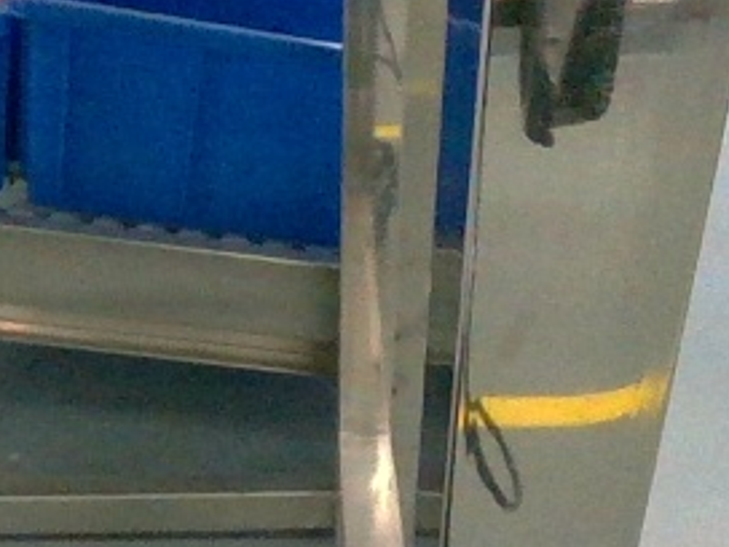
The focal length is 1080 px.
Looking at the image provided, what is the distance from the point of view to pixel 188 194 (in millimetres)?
883

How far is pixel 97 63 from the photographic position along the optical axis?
2.698ft

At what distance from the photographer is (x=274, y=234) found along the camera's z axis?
2.979 ft

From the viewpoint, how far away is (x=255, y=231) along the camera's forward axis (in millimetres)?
906

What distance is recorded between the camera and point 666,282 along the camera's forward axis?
18.4 centimetres

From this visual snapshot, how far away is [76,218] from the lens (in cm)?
87.9
